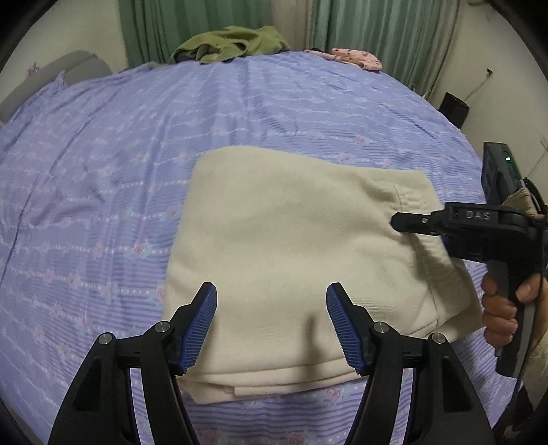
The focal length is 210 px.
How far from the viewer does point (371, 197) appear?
8.07 inches

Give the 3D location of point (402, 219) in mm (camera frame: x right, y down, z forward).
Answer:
(132, -13, 183)

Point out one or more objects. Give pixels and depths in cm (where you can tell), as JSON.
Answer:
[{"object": "crumpled olive-green garment", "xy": [233, 42]}, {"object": "folded cream knit pants", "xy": [291, 246], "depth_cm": 17.7}, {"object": "black box", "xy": [453, 109]}, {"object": "pink patterned cloth", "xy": [356, 58]}]

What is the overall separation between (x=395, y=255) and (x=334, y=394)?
14.4cm

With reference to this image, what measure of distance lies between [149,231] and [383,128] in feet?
1.57

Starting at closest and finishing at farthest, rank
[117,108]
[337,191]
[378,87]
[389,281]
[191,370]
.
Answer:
[191,370], [389,281], [337,191], [117,108], [378,87]

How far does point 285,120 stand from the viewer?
34.4cm

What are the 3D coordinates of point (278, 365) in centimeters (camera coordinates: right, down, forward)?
(0.5, 9.4, 12.9)

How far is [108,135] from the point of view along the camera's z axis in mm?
339

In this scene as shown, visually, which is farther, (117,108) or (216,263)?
(117,108)

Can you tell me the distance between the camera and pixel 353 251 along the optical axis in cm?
17.8

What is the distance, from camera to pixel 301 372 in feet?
0.42

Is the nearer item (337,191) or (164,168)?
(337,191)

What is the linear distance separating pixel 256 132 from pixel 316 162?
6.11 inches

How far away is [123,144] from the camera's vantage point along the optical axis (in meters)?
0.31

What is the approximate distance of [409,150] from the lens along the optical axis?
0.34 meters

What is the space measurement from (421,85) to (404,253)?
103.26 inches

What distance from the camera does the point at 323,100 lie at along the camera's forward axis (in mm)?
411
